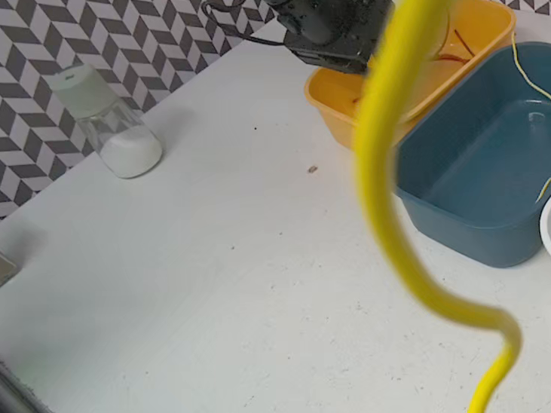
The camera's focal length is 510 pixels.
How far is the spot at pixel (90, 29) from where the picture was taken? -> 868 mm
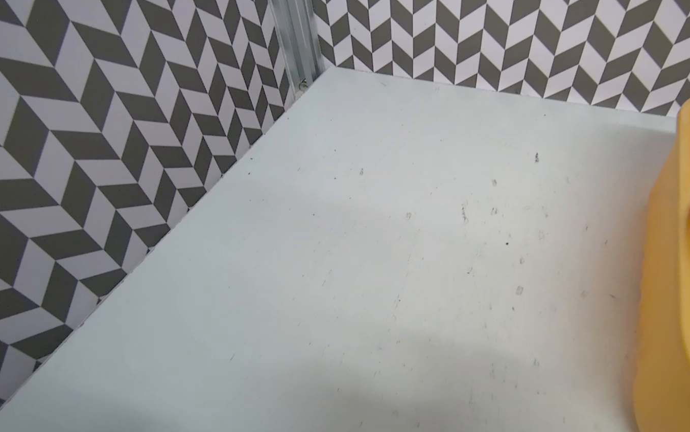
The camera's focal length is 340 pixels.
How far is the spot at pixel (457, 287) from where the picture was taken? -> 224 mm
